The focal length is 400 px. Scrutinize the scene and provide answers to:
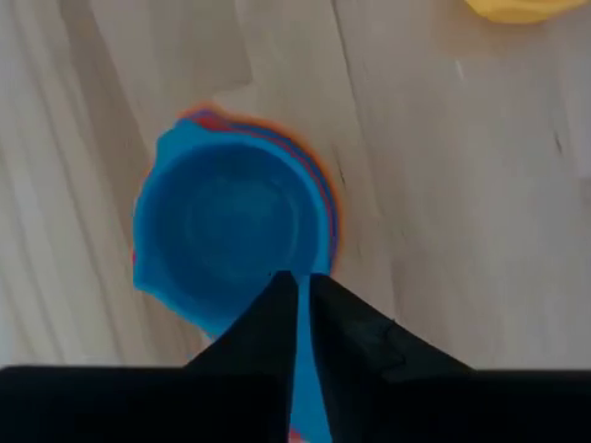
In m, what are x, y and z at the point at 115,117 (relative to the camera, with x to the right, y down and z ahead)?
(-0.096, -0.055, 0.207)

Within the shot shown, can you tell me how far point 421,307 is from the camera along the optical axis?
207 mm

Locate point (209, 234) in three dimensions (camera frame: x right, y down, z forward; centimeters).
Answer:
(-3.5, 0.5, 15.9)

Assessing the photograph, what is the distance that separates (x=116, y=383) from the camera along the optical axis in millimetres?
34

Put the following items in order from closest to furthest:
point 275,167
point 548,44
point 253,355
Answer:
point 253,355
point 275,167
point 548,44

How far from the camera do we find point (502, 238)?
19.9 centimetres

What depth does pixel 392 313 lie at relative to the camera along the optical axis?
0.684 feet

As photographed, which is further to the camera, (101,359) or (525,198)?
(101,359)

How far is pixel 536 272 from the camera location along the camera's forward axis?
7.88 inches

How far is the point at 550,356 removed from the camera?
8.06 inches

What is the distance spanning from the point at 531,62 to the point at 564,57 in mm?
14

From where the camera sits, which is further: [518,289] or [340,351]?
[518,289]

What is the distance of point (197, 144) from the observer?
0.464ft

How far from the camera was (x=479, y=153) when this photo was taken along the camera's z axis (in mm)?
195

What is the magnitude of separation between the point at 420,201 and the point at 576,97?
0.272ft

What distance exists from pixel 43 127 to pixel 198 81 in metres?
0.092

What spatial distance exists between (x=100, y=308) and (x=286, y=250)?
0.430 feet

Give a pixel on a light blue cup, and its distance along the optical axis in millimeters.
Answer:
[228, 234], 159 millimeters
